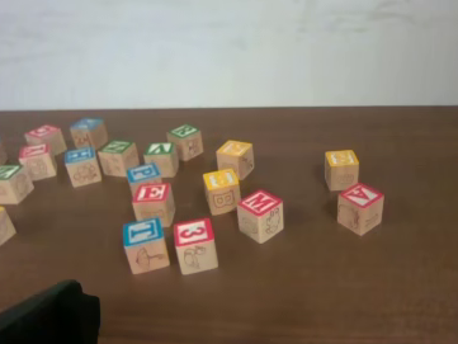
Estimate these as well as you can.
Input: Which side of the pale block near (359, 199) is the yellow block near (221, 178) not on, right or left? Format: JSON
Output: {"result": "right"}
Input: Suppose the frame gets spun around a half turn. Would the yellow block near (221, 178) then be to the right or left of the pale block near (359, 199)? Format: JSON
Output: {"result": "right"}
